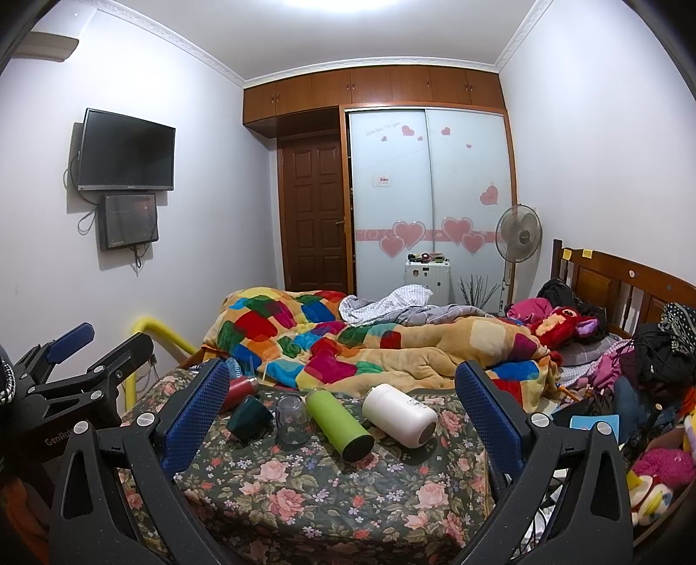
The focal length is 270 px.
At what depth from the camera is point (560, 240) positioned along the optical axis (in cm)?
127.3

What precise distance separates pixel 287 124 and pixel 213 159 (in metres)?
0.975

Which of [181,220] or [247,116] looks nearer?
[181,220]

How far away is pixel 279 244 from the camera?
121.64 inches

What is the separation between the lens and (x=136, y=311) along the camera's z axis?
47.18 inches

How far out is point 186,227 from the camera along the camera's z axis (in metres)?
1.630

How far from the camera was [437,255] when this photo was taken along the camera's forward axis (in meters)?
2.013

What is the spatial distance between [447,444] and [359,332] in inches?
24.98

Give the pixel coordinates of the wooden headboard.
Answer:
[617, 282]

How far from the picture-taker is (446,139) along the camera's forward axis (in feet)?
6.292

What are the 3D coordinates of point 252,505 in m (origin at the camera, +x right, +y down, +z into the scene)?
(-0.137, 0.345, 0.304)

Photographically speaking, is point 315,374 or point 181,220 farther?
point 181,220

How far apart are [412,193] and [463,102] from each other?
1.024 meters

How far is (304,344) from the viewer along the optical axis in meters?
1.045

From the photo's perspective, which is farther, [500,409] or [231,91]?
[231,91]

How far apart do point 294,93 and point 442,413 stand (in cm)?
267.0

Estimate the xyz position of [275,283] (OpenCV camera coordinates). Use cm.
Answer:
(-76.0, -5.1, 314.8)

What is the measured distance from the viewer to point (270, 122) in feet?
7.447
